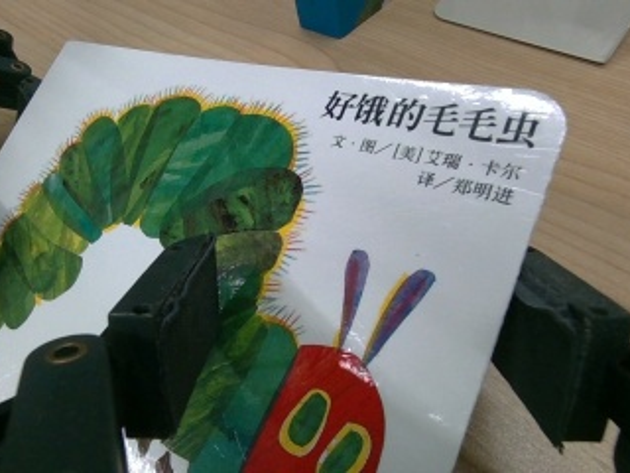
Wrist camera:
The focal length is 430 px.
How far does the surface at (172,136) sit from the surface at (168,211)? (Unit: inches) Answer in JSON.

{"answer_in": 1}

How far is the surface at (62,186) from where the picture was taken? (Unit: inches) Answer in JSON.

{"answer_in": 5}

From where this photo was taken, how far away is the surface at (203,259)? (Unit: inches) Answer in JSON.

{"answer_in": 3}

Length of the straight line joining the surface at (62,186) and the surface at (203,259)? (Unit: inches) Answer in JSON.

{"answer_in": 3}

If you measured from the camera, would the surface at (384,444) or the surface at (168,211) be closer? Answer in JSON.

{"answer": "surface at (384,444)"}

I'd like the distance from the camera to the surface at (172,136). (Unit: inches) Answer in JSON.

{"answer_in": 5}

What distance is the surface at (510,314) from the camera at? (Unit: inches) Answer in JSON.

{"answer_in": 3}

